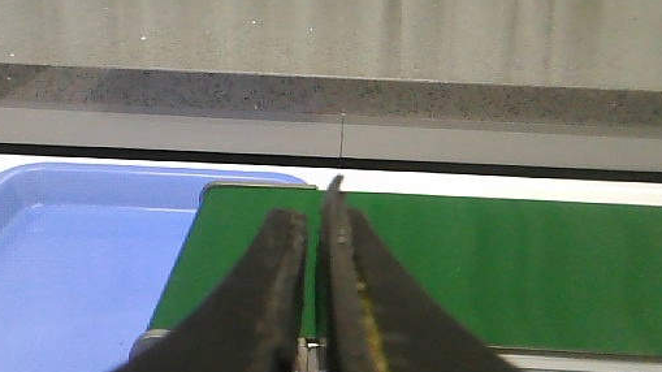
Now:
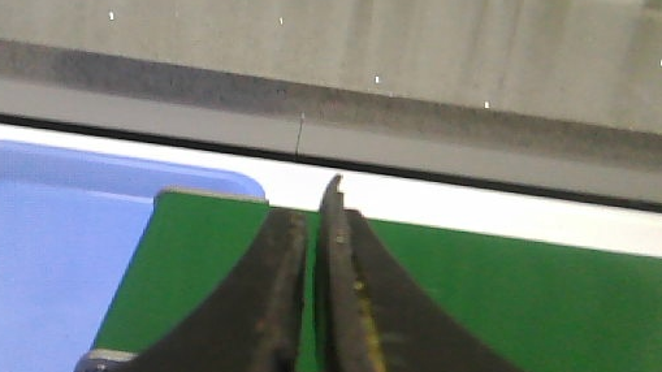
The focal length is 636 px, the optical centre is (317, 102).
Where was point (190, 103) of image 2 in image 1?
[228, 112]
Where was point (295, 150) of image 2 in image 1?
[339, 154]
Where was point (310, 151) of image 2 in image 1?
[354, 154]
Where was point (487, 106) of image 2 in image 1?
[534, 83]
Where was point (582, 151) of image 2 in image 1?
[641, 123]
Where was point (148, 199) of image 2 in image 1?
[195, 209]
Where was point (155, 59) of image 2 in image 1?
[189, 70]
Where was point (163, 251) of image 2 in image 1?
[214, 241]
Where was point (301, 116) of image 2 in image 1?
[341, 114]
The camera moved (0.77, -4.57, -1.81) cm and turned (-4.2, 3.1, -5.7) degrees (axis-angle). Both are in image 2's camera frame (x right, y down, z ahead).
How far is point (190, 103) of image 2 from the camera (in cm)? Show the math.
Same point in image 1: (228, 112)
Lens distortion: small
With the camera's turn undone = (228, 112) rotated by (4.2, -3.1, 5.7) degrees = (194, 55)
Parallax in y = 55 - 103 = -48 px
Pixels from centre = 55 - 102 = -47 px
Depth = (focal length * move down - pixels from centre * move ahead) / parallax = (636 * (-4.57) - (-47) * (-1.81)) / (-48) = (-2906.52 - 85.07) / (-48) = -2991.59 / (-48) = 62.3 cm
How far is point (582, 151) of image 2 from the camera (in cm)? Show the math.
Same point in image 1: (641, 123)
Lens distortion: small
With the camera's turn undone = (641, 123) rotated by (4.2, -3.1, 5.7) degrees = (597, 106)
Parallax in y = 106 - 151 = -45 px
Pixels from centre = 106 - 102 = 4 px
Depth = (focal length * move down - pixels from centre * move ahead) / parallax = (636 * (-4.57) - 4 * (-1.81)) / (-45) = (-2906.52 - (-7.24)) / (-45) = -2899.28 / (-45) = 64.4 cm
